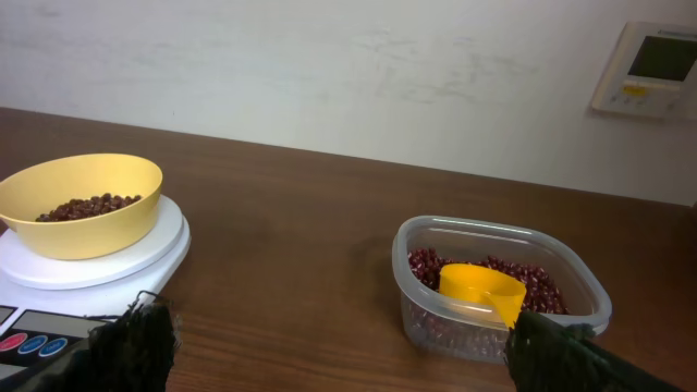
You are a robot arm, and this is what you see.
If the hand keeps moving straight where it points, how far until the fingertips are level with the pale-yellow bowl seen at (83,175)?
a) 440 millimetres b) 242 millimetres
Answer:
b) 242 millimetres
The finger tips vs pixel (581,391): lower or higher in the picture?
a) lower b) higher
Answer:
b) higher
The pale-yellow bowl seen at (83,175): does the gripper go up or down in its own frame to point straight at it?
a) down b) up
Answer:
a) down
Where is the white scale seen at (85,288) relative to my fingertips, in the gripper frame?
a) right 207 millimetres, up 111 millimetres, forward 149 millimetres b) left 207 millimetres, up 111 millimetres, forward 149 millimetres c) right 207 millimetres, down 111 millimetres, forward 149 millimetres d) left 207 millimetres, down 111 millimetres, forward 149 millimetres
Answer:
d) left 207 millimetres, down 111 millimetres, forward 149 millimetres
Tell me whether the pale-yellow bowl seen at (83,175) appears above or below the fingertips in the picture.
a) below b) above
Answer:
b) above
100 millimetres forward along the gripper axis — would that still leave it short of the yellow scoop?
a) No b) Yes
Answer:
b) Yes
